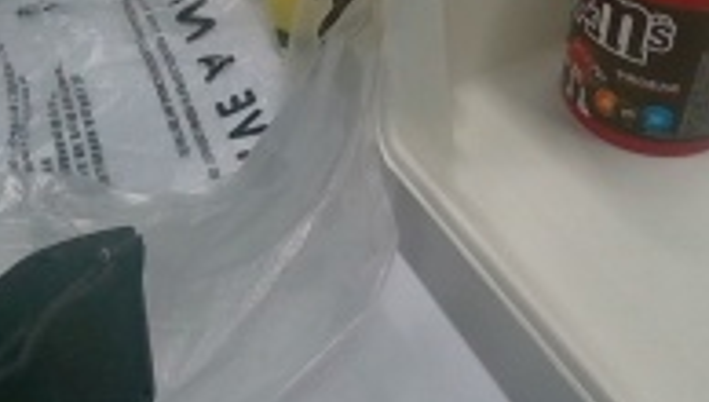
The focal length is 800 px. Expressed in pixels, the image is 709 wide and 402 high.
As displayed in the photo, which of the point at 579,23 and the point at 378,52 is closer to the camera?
the point at 378,52

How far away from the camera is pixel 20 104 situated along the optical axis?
28.3cm

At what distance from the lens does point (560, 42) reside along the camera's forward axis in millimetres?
289

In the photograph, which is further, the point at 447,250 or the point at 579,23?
the point at 579,23

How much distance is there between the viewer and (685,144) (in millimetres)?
247

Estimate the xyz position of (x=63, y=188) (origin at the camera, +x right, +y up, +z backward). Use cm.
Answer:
(-8.0, 0.3, -23.2)

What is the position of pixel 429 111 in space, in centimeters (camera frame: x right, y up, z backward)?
(2.3, 2.7, -23.6)

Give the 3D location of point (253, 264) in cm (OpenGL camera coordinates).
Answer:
(-2.1, -1.4, -17.1)

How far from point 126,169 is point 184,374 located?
0.385 ft

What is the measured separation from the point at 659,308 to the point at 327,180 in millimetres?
102

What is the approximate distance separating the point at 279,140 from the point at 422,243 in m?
0.051

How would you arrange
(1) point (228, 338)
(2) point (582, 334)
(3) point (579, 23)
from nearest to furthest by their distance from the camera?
(1) point (228, 338)
(2) point (582, 334)
(3) point (579, 23)

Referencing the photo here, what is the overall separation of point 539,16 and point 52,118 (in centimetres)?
17.0

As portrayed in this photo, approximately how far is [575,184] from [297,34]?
0.109m

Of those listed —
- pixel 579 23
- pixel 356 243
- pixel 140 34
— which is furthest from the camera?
pixel 140 34

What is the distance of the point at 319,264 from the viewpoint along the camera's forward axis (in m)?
0.180

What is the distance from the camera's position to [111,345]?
7.5cm

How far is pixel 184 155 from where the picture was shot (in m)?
0.268

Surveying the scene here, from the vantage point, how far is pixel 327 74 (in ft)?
0.739

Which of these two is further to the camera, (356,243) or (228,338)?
(356,243)

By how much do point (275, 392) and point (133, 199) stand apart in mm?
76

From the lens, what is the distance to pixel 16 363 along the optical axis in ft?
0.201

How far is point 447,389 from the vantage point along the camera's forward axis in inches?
8.02
